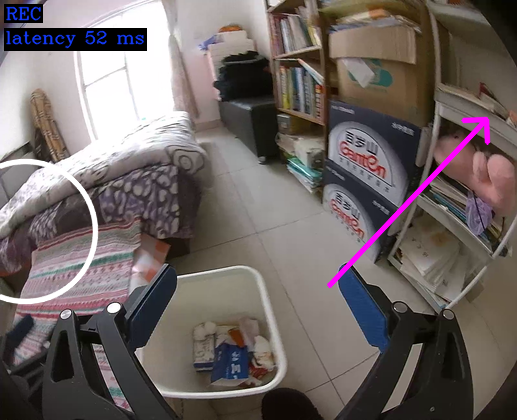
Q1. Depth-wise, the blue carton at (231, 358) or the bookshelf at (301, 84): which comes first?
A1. blue carton

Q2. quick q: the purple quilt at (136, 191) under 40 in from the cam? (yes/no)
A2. Yes

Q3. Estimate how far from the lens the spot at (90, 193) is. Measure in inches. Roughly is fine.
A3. 20

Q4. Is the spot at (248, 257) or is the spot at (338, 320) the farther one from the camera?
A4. spot at (248, 257)

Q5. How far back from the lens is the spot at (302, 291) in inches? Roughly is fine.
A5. 23

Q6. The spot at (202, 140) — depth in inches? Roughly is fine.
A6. 78

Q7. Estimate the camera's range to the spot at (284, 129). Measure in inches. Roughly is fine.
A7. 42

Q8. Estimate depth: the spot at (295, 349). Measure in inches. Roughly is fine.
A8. 17

